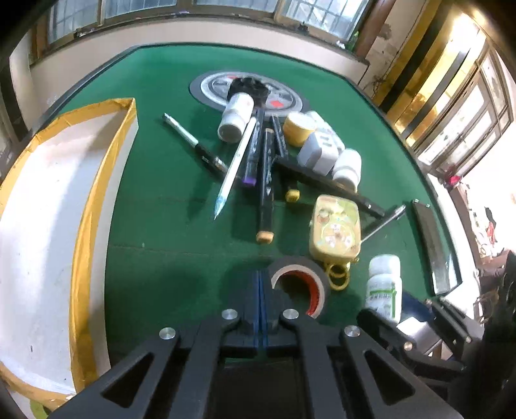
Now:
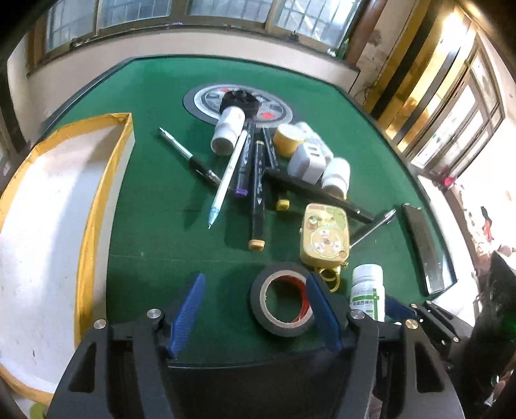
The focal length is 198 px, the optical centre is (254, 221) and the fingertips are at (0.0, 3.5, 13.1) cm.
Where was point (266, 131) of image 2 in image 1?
[276, 120]
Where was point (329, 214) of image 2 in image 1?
[340, 207]
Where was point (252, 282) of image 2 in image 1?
[259, 276]
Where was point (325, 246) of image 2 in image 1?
[336, 240]
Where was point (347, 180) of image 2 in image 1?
[358, 173]
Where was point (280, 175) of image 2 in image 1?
[290, 165]
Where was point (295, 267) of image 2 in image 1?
[305, 261]
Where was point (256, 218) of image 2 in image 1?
[264, 209]
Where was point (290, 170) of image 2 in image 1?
[301, 160]
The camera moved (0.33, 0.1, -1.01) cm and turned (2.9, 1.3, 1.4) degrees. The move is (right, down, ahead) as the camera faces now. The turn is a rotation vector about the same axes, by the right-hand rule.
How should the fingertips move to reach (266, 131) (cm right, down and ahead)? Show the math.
Same point in image 1: (276, 120)
Lens distortion: too large to triangulate
Depth ≈ 26.6 cm
Right of the camera ≈ 1.7 cm
Down from the camera ≈ -13.0 cm
From the fingertips = (right, down, depth) - fingertips = (1.7, -13.0, 26.6) - (0.0, 3.5, 13.1) = (1.7, -16.5, 13.5) cm
If I closed now, would that point be between the fingertips? no
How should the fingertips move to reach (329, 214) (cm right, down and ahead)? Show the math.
Same point in image 1: (340, 207)
Lens distortion: small
Without the rotation = (340, 207) rotated by (-2.9, -1.3, -1.4) degrees = (334, 215)
Disparity in x = 334 - 329 = 5 px, too small to triangulate
Depth ≈ 18.9 cm
Right of the camera ≈ 7.5 cm
Down from the camera ≈ -0.7 cm
From the fingertips = (right, down, depth) - fingertips = (7.5, -0.7, 18.9) - (0.0, 3.5, 13.1) = (7.5, -4.2, 5.8) cm
If I closed now, would that point be between the fingertips? no
